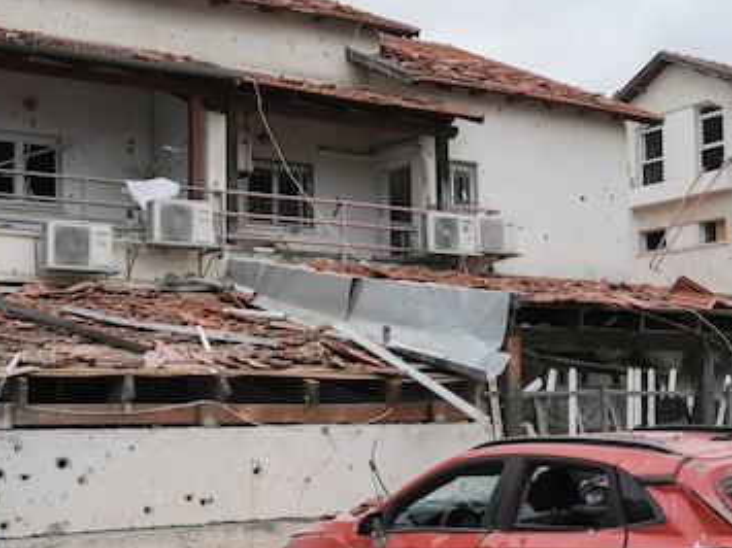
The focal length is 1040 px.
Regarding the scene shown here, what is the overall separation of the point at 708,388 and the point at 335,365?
4735 mm

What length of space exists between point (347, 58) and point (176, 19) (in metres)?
3.06

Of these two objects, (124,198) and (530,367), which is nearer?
(530,367)

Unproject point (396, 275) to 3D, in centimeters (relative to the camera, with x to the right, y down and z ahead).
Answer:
(38, 3, 1346)

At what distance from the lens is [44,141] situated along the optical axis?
48.7 feet

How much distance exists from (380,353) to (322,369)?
106 cm

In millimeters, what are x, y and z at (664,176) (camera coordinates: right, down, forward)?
(7766, -2496, 28990)

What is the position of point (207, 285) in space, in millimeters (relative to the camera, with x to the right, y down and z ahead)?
(-2129, 148, 13869)

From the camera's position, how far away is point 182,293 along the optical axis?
13.4 meters

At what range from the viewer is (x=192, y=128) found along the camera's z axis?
48.9 ft

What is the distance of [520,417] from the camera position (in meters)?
10.7

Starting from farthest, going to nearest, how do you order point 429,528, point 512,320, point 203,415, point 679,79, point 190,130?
point 679,79
point 190,130
point 512,320
point 203,415
point 429,528

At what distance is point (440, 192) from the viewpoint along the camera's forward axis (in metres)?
17.4

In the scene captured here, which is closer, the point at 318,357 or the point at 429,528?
the point at 429,528

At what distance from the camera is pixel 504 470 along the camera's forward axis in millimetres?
6095

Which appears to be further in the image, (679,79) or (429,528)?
(679,79)

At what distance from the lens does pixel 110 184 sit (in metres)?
15.0

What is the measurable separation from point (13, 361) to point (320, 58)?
10157mm

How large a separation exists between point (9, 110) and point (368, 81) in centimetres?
598

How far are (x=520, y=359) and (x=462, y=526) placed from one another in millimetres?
4998

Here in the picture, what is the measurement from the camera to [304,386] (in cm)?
974

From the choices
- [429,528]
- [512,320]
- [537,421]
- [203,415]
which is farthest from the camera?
[537,421]

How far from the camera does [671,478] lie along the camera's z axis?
5.24m
